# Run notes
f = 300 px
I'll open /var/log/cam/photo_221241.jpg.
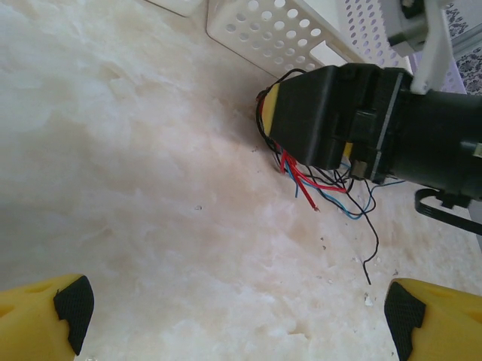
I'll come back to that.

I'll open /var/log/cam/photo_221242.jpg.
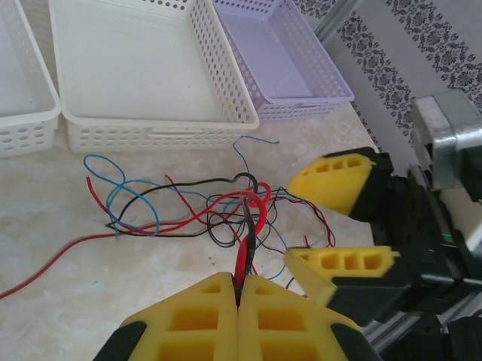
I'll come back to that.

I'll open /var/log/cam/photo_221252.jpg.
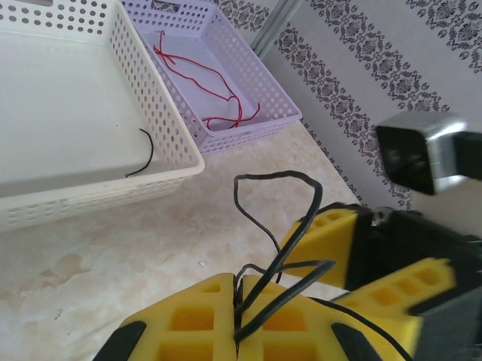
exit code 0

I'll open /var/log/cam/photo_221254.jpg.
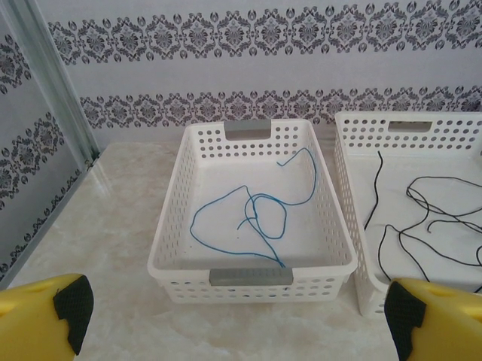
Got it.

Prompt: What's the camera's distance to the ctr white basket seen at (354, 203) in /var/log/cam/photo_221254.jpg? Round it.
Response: Approximately 0.35 m

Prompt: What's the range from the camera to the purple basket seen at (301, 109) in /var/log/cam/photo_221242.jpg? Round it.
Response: Approximately 0.56 m

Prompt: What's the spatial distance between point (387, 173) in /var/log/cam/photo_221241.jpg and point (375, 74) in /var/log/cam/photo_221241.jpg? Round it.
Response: Approximately 0.06 m

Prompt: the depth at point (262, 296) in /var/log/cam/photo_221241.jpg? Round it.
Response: Approximately 0.22 m

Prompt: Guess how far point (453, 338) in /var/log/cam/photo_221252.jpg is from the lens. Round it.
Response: Approximately 0.12 m

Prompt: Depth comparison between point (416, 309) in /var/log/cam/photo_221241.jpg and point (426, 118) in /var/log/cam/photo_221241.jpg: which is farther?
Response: Point (426, 118) in /var/log/cam/photo_221241.jpg

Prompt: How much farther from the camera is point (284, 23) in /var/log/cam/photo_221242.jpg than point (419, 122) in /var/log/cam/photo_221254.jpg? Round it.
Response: 0.22 m

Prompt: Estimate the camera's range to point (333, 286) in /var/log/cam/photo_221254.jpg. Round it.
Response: Approximately 0.30 m

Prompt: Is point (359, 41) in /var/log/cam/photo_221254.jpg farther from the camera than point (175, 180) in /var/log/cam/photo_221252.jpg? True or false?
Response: True

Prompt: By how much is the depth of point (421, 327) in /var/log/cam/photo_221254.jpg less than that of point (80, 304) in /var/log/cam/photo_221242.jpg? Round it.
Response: 0.23 m

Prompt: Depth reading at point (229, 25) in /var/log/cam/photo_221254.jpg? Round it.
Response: Approximately 0.47 m

